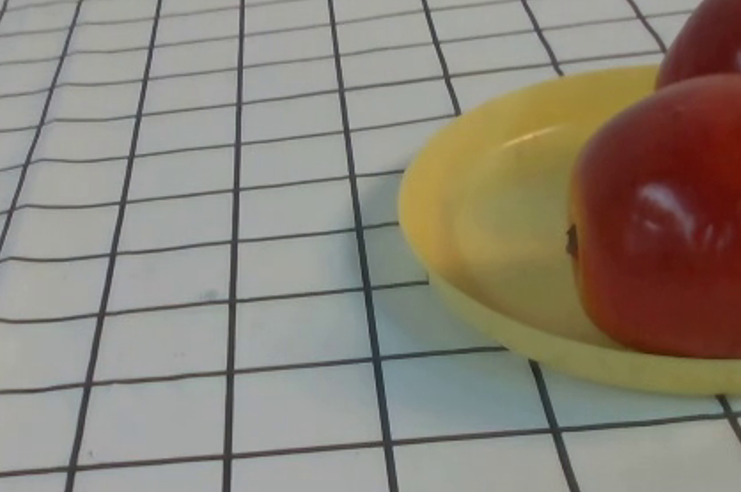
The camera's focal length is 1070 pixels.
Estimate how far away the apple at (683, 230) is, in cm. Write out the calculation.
Actual size ≈ 7.3 cm
Endpoints: (683, 82), (683, 354)
Size in pixels = 354 − 82 = 272 px
Depth = focal length × actual size / size in pixels = 1070 × 7.3 / 272 = 28.7 cm
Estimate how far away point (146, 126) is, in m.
0.503
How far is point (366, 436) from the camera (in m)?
0.318
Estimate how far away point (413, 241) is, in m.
0.358
